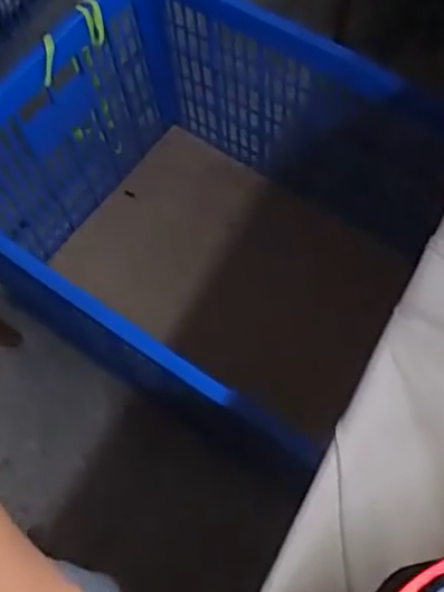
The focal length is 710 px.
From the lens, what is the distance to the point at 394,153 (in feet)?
4.16

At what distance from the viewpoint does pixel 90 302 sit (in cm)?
102.5

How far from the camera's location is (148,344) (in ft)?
3.28

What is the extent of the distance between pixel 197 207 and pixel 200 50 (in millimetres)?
331

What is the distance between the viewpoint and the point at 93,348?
137.5 cm

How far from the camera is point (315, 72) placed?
1.22 m

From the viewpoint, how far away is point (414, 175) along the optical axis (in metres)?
1.27

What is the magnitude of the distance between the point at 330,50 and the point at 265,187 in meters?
0.43

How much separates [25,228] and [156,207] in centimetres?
28.4

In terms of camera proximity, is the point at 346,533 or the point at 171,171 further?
the point at 171,171

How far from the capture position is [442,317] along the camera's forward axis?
0.69m

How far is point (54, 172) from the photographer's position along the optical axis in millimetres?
1436

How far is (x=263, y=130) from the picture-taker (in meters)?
1.45

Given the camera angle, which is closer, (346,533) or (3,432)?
(346,533)

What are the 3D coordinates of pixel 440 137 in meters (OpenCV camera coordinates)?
(0.363, -0.265, 1.172)

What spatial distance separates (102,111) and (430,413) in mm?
997

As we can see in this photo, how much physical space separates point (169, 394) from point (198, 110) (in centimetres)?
63.4

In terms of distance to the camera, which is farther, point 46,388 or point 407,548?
point 46,388

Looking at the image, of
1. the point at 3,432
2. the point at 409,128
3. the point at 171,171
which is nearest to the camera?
the point at 409,128

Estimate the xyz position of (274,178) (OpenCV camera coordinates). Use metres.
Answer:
(0.114, -0.255, 1.534)

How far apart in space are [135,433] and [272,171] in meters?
0.62

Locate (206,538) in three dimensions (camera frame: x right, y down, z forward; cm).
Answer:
(-2.6, 41.1, 121.7)

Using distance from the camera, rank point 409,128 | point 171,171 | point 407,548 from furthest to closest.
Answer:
point 171,171 > point 409,128 > point 407,548
